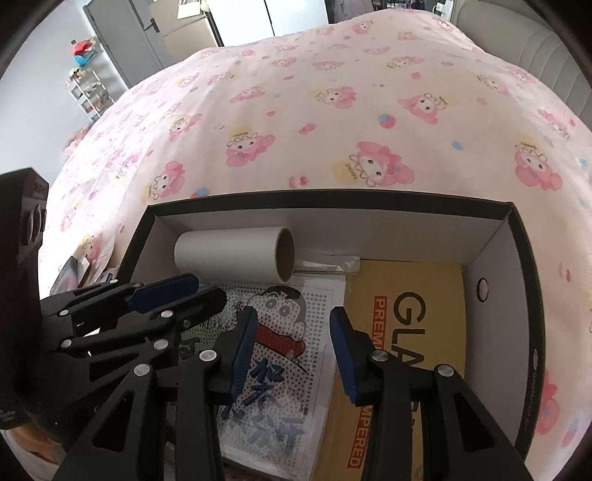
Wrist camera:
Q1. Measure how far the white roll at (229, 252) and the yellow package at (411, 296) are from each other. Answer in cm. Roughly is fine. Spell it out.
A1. Fifteen centimetres

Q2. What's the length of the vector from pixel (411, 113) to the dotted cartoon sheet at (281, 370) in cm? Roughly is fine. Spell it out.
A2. Thirty-seven centimetres

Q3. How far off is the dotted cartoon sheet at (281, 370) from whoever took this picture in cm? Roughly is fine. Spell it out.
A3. Fifteen centimetres

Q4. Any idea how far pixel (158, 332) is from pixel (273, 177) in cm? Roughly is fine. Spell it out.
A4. Twenty-four centimetres

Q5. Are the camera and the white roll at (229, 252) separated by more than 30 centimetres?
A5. No

